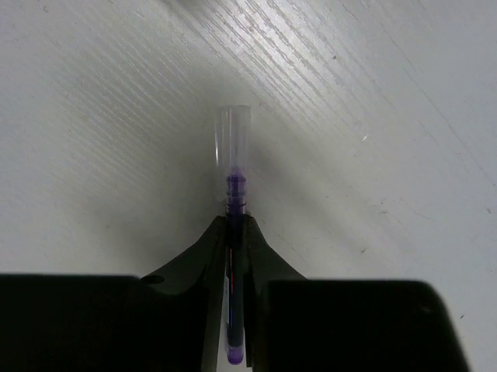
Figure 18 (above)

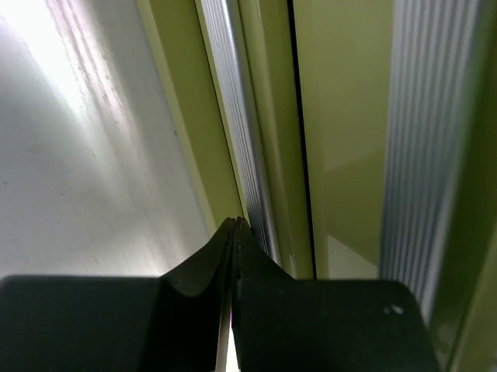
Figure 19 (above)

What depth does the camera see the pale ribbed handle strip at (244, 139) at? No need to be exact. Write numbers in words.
eleven centimetres
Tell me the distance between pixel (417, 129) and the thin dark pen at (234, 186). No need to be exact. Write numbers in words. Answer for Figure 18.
nine centimetres
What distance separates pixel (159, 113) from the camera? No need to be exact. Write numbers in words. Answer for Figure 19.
fifteen centimetres
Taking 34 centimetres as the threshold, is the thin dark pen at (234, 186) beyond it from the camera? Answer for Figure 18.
nope
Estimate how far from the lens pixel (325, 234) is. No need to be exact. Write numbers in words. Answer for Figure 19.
eleven centimetres
